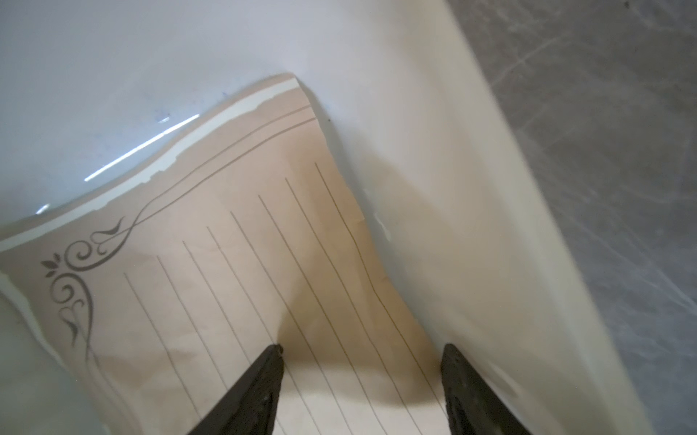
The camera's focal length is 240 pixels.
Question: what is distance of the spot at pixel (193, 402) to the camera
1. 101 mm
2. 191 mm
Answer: 1

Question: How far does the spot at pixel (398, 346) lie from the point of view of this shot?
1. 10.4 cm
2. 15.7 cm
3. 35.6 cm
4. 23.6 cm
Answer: 1

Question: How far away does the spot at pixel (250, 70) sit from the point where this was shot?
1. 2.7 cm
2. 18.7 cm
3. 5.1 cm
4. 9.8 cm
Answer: 4

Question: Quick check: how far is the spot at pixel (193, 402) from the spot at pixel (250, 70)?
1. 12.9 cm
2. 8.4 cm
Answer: 1

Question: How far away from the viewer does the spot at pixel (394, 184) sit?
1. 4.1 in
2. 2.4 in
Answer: 1

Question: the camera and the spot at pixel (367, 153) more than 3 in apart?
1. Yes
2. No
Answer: 1

